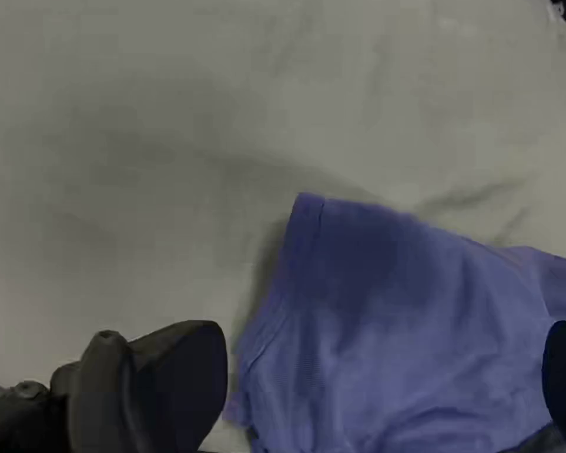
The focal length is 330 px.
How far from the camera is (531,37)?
1.621 feet

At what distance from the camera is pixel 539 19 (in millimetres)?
591

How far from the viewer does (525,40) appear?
18.18 inches

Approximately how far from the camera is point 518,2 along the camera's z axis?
0.532 meters
